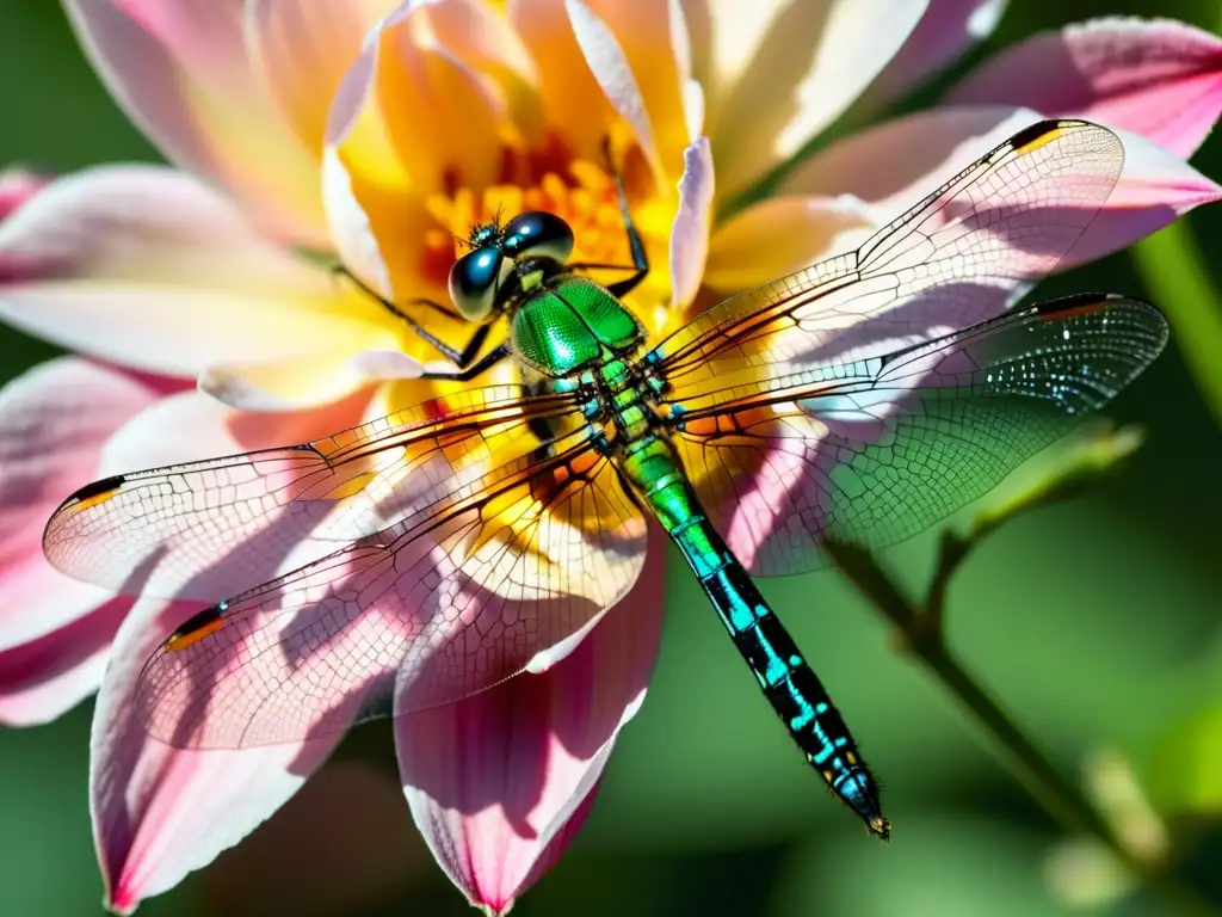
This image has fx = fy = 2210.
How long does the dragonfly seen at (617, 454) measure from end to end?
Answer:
around 74 millimeters
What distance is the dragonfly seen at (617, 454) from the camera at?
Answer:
around 163 millimeters
